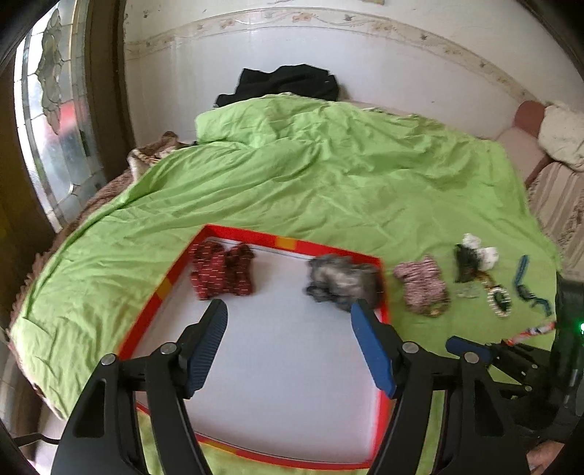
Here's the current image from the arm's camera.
**Question:** Compared with pixel (136, 331), is pixel (154, 156) farther from the camera? (Y/N)
**Answer:** Y.

**Question:** Need depth of pixel (451, 270) from the camera. (Unit: centimetres)
**Answer:** Looks like 31.4 centimeters.

**Question:** From pixel (154, 156), how far is pixel (285, 256) in centimetres?
**Answer:** Somewhere around 55.3 centimeters.

**Question:** How far is pixel (321, 155) located from pixel (451, 245) in centimetres?
**Answer:** Estimated: 38.1 centimeters.

**Question:** In this picture, how far from the camera is pixel (321, 155) in centimetres?
**Answer:** About 54.6 centimeters.

**Question:** What's the range from the camera to pixel (347, 317) in centimetres?
**Answer:** Roughly 25.0 centimeters from the viewpoint.

